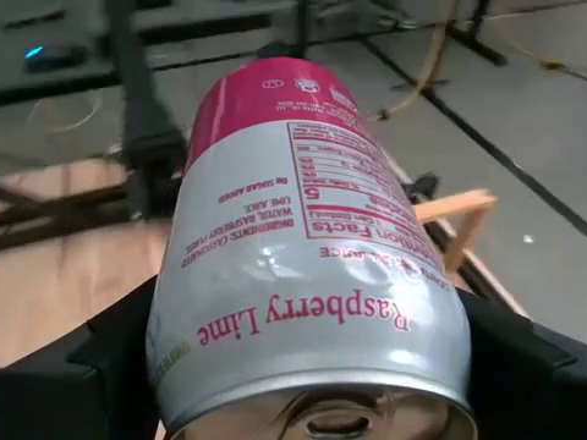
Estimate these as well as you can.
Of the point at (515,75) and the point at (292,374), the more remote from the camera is the point at (515,75).
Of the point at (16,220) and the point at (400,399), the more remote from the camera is the point at (16,220).
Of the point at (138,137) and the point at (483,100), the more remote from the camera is the point at (483,100).
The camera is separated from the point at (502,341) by 7.2 centimeters.
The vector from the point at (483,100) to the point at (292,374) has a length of 277.0 centimeters.
